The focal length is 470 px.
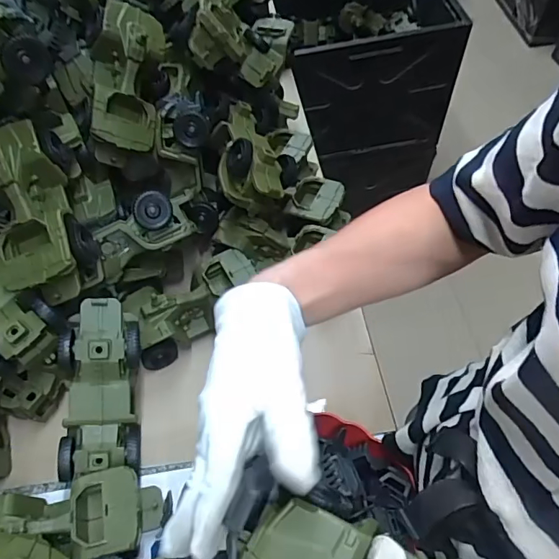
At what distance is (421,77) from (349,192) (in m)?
0.35

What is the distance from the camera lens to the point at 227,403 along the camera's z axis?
27.1 centimetres

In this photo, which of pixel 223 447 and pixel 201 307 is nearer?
pixel 223 447

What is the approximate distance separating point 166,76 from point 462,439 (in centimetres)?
55.9

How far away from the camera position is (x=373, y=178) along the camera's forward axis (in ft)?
4.42

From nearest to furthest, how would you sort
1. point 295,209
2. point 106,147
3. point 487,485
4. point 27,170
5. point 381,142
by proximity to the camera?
1. point 487,485
2. point 27,170
3. point 106,147
4. point 295,209
5. point 381,142

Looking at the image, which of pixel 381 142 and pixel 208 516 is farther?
pixel 381 142

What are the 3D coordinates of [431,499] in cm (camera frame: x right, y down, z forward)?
(10.4, 15.1, 32.4)

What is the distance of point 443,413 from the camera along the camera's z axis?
1.314 ft

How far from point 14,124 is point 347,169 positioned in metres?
0.96

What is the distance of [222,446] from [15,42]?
16.87 inches

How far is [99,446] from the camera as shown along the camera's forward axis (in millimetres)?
474

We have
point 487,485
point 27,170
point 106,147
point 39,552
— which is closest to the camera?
point 487,485

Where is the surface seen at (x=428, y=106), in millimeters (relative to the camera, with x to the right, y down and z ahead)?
(368, -430, 1211)

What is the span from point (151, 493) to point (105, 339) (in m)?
0.17

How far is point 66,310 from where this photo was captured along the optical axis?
0.51 metres

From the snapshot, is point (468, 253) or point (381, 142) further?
point (381, 142)

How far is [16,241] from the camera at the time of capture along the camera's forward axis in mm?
475

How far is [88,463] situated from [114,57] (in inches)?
18.42

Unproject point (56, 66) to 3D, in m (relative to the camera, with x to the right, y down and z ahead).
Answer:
(-0.285, -0.272, 0.600)

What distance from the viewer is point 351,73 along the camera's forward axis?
1075mm

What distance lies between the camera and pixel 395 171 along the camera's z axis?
135.0cm

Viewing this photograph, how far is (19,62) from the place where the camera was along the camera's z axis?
454 millimetres
